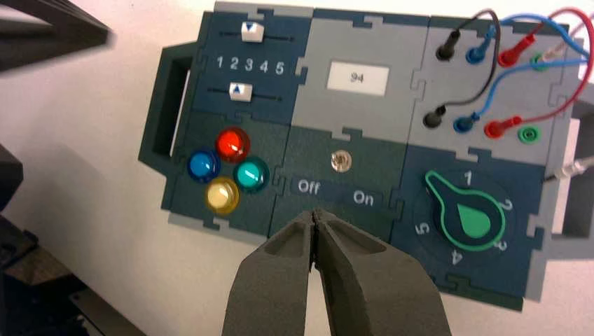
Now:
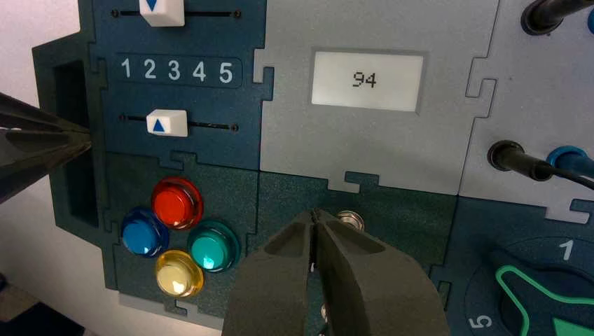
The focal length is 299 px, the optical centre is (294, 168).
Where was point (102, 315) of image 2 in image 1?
[118, 277]
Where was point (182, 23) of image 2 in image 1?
[260, 41]
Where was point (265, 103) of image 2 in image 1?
[299, 86]
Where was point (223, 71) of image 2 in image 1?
[278, 67]
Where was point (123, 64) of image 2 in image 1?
[218, 60]
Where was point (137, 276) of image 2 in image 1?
[189, 198]
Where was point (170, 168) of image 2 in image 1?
[233, 122]
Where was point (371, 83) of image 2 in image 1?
[360, 80]
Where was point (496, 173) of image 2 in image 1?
[427, 131]
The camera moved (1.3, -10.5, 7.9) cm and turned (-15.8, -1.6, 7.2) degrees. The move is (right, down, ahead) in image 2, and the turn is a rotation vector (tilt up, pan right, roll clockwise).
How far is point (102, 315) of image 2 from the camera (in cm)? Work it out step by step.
Same point in image 1: (118, 277)
Lens distortion: small
Corrected for the turn = (118, 277) rotated by (15.8, 1.6, -7.2) degrees = (149, 208)
Disparity in y = 208 - 315 = -107 px
Pixels from centre = 208 - 168 = 40 px
Depth = (focal length * move down - pixels from centre * move ahead) / disparity = (299 * (-10.5) - 40 * 7.9) / (-107) = (-3139.5 - 316) / (-107) = -3455.5 / (-107) = 32.3 cm
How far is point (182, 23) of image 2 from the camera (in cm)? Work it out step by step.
Same point in image 1: (260, 41)
Lens distortion: small
Corrected for the turn = (260, 41) rotated by (15.8, 1.6, -7.2) degrees = (239, -65)
Disparity in y = -65 - 23 = -88 px
Pixels from centre = -65 - 168 = -233 px
Depth = (focal length * move down - pixels from centre * move ahead) / disparity = (299 * (-10.5) - (-233) * 7.9) / (-88) = (-3139.5 - (-1840.7)) / (-88) = -1298.8 / (-88) = 14.8 cm
